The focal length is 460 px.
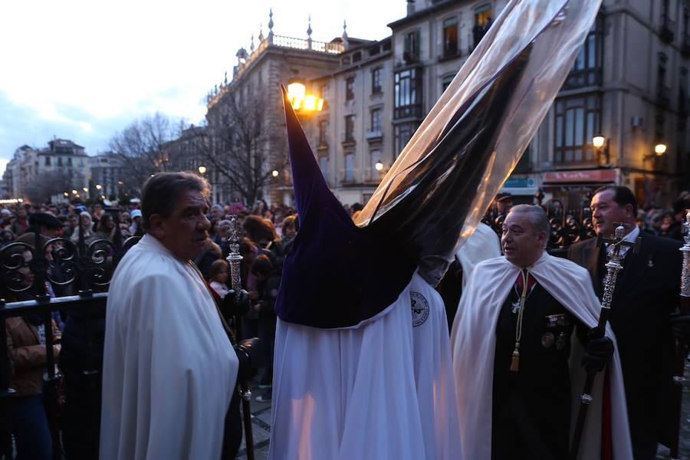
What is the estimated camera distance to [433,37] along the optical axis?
93.8 feet

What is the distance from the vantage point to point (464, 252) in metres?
4.49

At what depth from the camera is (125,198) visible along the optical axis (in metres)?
27.8

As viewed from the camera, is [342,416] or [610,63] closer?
[342,416]

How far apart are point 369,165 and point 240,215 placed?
23.2 m

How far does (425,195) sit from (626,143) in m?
24.2

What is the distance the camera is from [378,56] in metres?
31.9

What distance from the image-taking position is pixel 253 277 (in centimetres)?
553

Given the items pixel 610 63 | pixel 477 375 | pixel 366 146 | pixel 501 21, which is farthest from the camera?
pixel 366 146

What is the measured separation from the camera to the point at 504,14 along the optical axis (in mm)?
2080

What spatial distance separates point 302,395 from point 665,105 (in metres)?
29.9

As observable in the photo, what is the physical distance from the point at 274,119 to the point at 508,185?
16846 millimetres

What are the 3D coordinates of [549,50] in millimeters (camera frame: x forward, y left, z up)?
(1846, -826, 727)

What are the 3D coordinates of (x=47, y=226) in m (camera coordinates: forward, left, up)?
(4.64, 3.02, 0.04)

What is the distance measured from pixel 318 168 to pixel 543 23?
1.09 meters

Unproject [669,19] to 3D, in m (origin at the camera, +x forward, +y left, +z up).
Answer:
(24.67, -17.54, 11.37)

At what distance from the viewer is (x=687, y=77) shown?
91.4 feet

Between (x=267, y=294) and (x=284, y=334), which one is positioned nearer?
(x=284, y=334)

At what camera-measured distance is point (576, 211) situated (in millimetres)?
7566

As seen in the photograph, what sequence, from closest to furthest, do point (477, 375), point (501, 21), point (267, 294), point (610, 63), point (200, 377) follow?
point (200, 377) < point (501, 21) < point (477, 375) < point (267, 294) < point (610, 63)

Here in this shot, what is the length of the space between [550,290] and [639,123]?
79.1 feet

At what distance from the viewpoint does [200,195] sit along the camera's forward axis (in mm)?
2068
